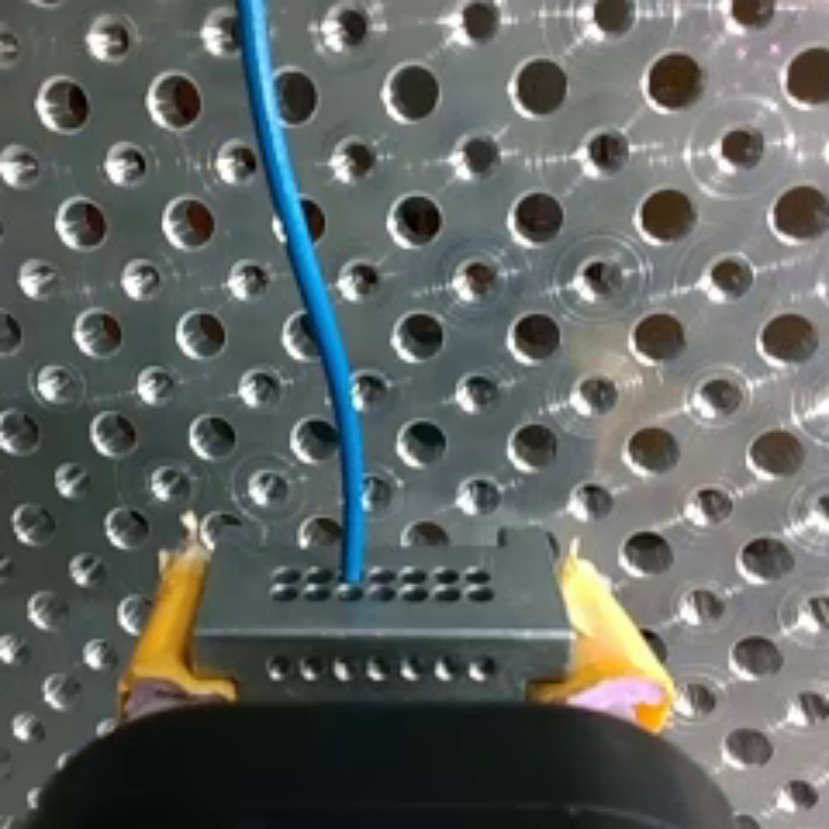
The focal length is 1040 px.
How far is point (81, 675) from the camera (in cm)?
22.4
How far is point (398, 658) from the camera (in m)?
0.119
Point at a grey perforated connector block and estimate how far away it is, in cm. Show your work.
Location: (447, 630)
Opposite edges: (198, 616), (564, 616)
Apparent size = 564 - 198 = 366 px
Actual size: about 4.2 cm
Distance from the camera = focal length * actual size / apparent size = 1040 * 4.2 / 366 = 11.9 cm
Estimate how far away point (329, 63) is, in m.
0.168
